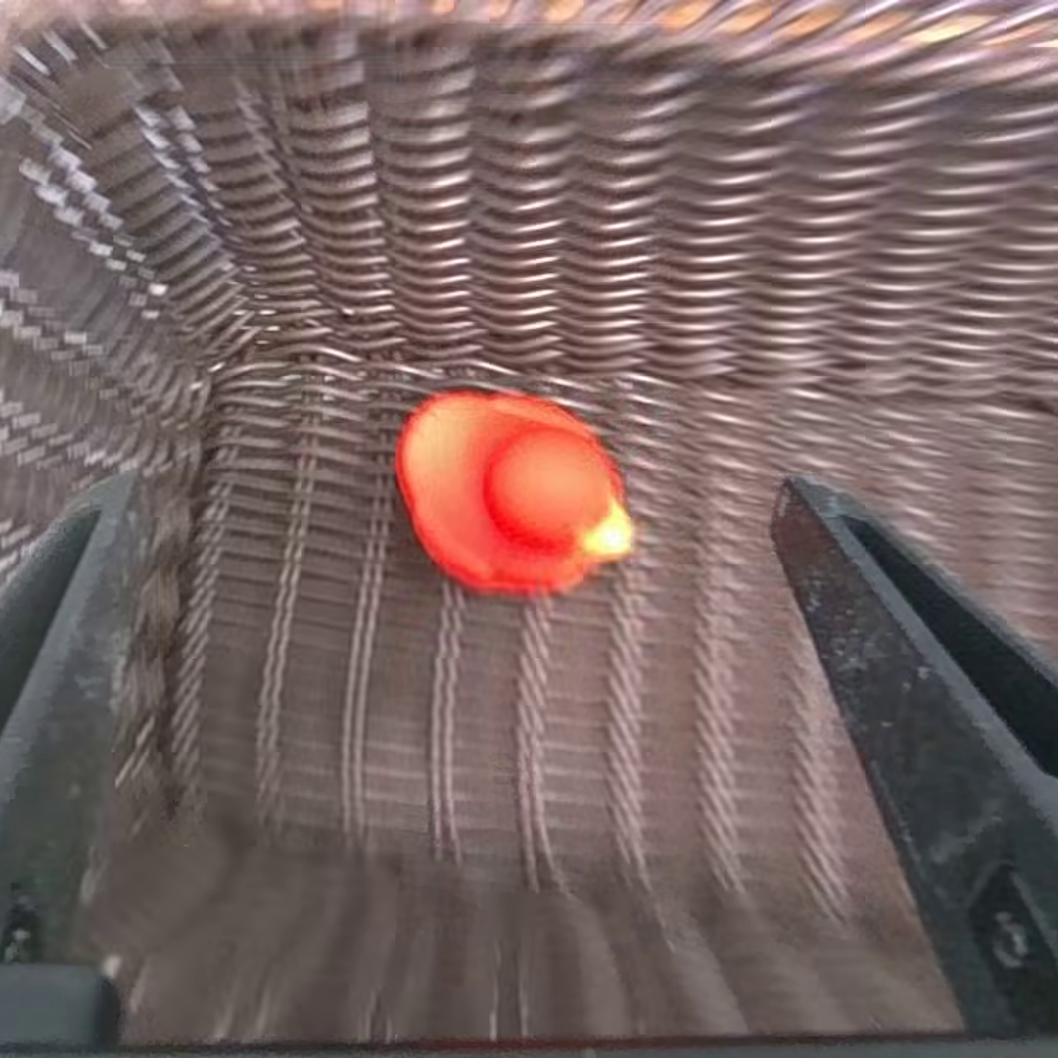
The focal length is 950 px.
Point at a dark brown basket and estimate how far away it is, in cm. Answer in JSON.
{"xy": [861, 240], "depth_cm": 19.4}
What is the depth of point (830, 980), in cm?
18.6
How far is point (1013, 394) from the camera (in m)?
0.238
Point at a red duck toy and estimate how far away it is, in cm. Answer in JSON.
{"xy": [503, 465], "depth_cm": 20.3}
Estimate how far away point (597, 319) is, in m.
0.233
